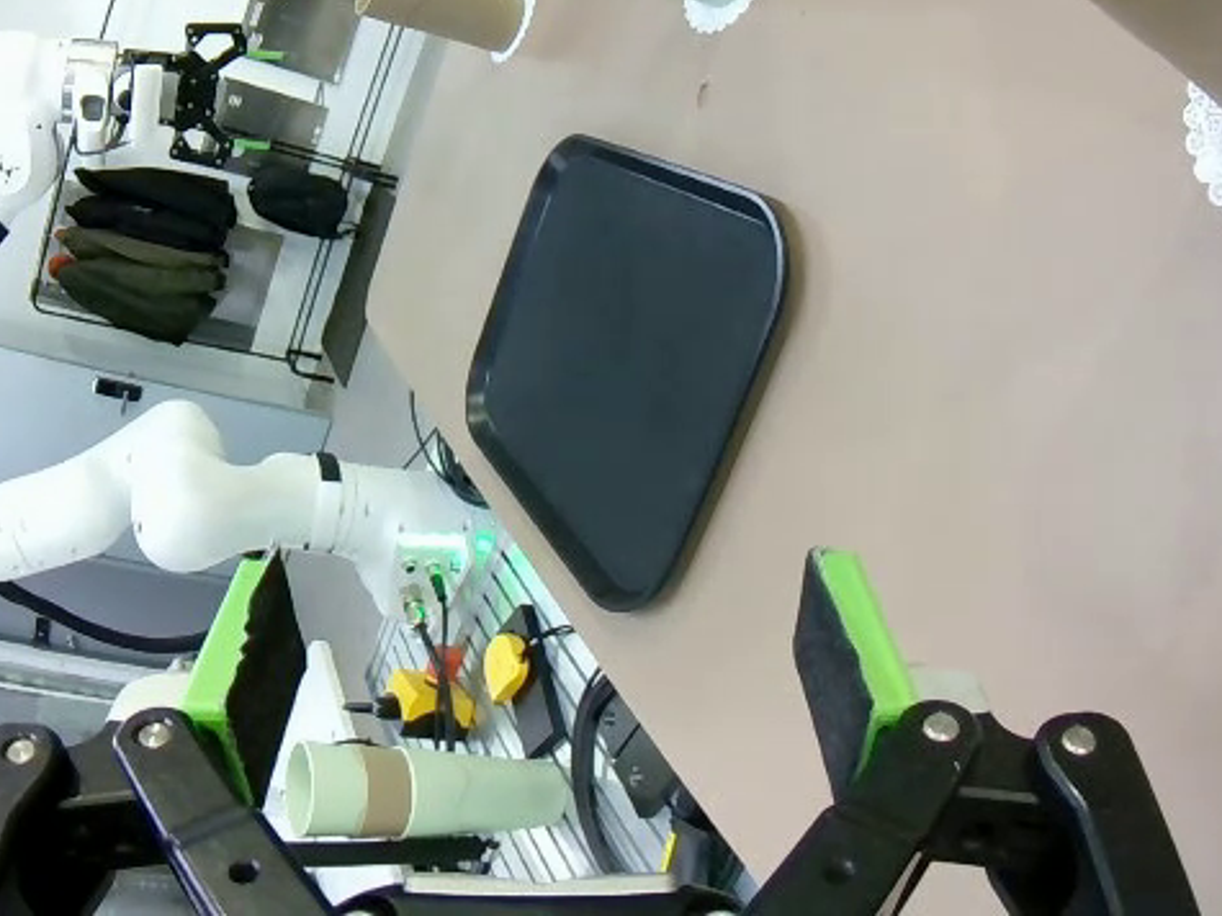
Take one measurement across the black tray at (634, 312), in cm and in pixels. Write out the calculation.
Real span ≈ 26.5 cm
Opposite edges: (552, 544), (686, 171)
Span in pixels = √((686 − 552)² + (544 − 171)²) = 396 px
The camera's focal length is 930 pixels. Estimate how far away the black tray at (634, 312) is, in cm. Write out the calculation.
Depth = focal length × real span / span in pixels = 930 × 26.5 / 396 = 62.2 cm
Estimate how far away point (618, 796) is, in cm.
73.2
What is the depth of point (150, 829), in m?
0.094
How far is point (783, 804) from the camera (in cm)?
39.8
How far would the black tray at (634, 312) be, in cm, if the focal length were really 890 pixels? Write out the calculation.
Depth = focal length × real span / span in pixels = 890 × 26.5 / 396 = 59.6 cm
